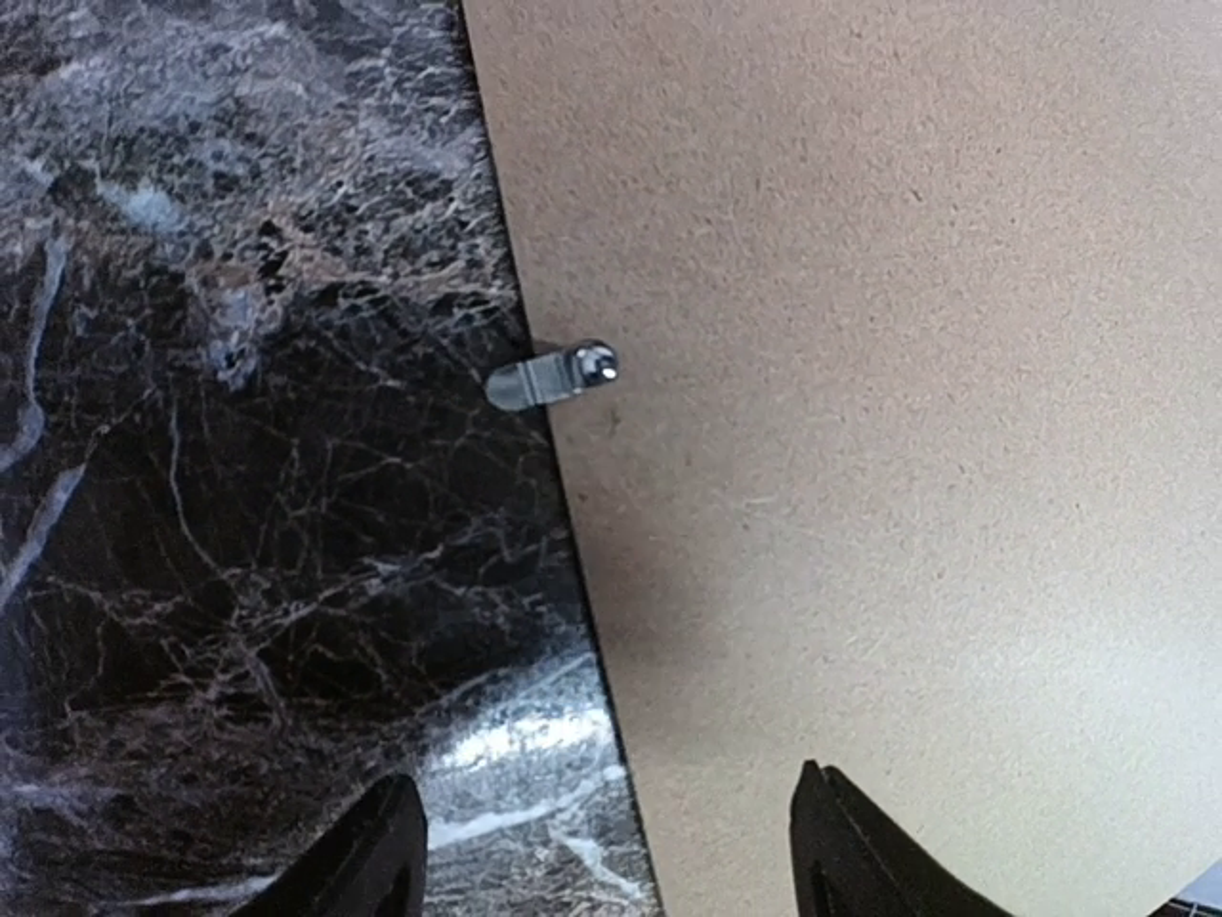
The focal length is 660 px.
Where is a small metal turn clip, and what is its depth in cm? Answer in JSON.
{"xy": [541, 381], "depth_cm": 11.1}
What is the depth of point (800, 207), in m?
0.128
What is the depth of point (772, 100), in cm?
12.5
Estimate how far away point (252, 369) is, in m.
0.089
